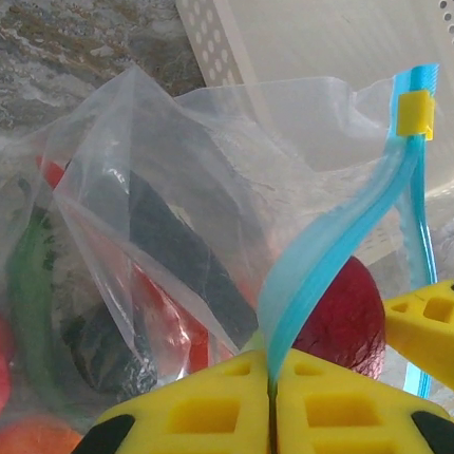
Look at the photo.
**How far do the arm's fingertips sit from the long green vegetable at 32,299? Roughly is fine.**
23 cm

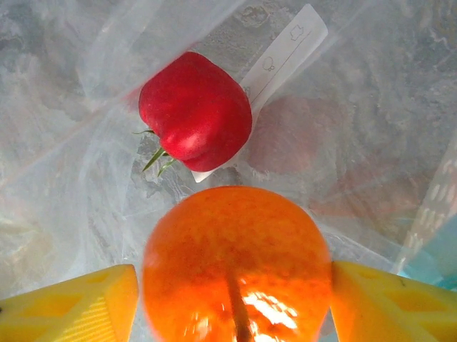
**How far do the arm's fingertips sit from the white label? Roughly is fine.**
17 cm

